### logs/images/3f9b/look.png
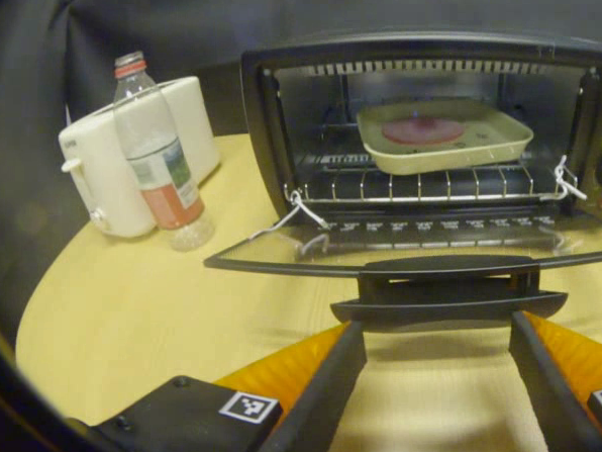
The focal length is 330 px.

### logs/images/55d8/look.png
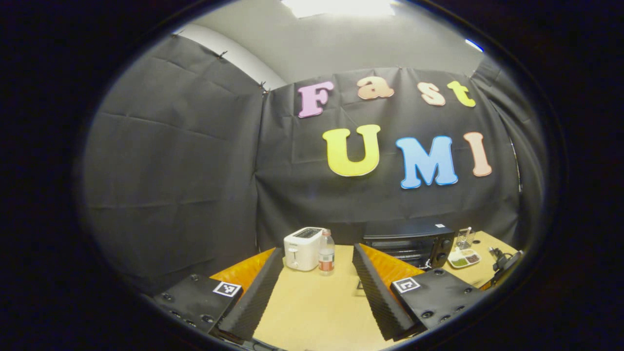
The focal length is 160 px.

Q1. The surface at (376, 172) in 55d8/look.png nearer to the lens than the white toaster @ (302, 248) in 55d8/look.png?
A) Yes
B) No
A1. B

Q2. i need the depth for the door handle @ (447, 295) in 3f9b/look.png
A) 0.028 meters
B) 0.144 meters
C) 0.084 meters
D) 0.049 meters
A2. B

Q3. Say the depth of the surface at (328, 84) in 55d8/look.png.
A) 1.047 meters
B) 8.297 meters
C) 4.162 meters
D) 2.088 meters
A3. A

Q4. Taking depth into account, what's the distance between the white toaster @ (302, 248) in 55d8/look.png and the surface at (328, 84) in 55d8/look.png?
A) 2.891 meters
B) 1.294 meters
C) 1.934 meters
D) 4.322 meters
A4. B

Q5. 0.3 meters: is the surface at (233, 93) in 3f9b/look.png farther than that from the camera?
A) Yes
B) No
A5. A

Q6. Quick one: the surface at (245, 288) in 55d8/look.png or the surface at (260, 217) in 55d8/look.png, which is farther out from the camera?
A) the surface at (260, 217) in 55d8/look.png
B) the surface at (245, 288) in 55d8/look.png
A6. A

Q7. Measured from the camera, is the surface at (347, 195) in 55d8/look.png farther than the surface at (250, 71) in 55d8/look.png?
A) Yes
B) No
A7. B

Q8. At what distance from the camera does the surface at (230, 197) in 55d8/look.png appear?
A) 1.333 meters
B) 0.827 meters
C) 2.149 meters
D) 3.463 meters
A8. B

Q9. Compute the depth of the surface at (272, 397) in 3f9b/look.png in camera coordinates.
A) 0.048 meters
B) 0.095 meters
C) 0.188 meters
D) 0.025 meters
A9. B

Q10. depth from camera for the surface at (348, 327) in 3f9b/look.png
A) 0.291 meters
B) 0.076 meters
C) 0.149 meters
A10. C

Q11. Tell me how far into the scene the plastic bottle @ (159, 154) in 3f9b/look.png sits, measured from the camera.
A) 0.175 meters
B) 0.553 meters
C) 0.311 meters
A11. C

